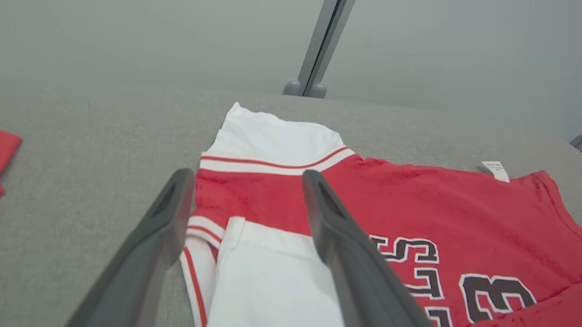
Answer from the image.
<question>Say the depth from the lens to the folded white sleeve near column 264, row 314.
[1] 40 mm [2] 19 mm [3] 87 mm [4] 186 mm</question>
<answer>4</answer>
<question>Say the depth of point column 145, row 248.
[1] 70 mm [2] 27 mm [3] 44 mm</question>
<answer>1</answer>
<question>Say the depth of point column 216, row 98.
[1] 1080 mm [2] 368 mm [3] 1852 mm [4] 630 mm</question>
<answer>2</answer>
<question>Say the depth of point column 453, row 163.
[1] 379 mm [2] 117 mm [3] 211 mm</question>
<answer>1</answer>
